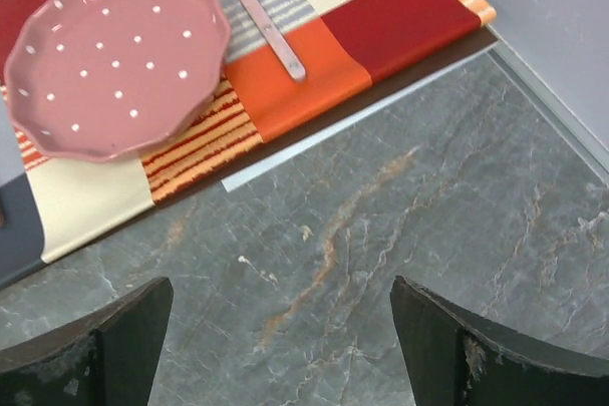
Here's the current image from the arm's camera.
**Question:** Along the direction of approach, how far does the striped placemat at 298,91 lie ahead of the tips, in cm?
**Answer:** 19.7 cm

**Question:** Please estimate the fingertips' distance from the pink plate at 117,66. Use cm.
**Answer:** 28.1 cm

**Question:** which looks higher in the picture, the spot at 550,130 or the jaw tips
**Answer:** the spot at 550,130

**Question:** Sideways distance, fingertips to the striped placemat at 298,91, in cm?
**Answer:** 1.3 cm to the right

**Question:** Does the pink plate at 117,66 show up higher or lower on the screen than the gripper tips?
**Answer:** higher

